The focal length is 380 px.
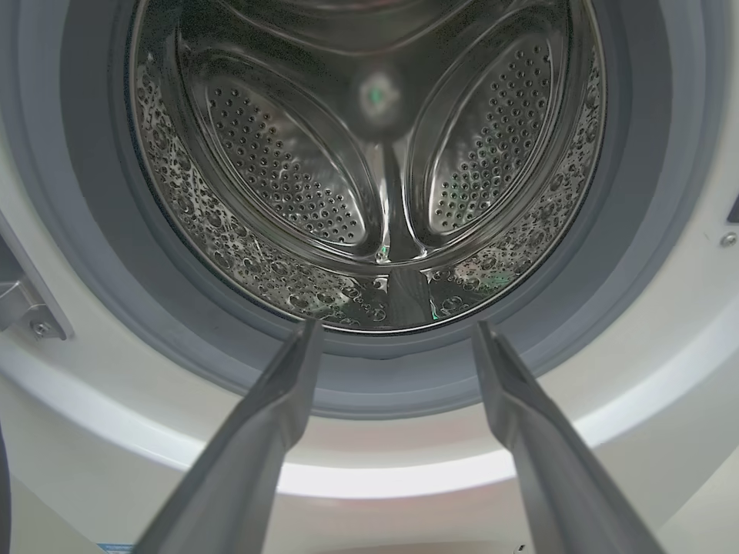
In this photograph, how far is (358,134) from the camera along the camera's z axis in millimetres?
491

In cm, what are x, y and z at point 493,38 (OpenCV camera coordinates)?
(14.1, -27.1, 42.2)

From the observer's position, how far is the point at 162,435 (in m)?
0.24

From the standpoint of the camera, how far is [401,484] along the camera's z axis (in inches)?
9.89

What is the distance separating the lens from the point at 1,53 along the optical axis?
0.487ft

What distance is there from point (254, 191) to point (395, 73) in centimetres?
24.0

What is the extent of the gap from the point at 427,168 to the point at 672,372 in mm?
385

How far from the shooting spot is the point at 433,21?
0.42m

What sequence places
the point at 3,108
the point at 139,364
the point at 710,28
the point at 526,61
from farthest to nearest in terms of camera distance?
the point at 526,61
the point at 139,364
the point at 3,108
the point at 710,28

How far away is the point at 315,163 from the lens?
51.4 centimetres

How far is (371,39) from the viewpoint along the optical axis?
432 mm

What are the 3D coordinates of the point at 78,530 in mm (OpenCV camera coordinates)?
(-252, 219, 322)

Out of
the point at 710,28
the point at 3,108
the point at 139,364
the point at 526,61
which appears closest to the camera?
the point at 710,28

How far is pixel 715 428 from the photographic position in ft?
0.70

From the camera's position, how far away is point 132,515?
29.5 cm

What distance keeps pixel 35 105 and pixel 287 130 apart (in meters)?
0.36

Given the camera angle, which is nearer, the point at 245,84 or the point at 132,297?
the point at 132,297

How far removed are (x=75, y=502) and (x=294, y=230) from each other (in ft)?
1.25

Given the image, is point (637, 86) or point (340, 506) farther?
point (340, 506)

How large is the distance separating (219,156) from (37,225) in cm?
35.6

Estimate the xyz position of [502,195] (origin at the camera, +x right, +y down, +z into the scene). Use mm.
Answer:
(184, -113, 512)

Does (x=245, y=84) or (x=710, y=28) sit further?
(x=245, y=84)

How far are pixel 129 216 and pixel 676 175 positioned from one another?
26.3cm
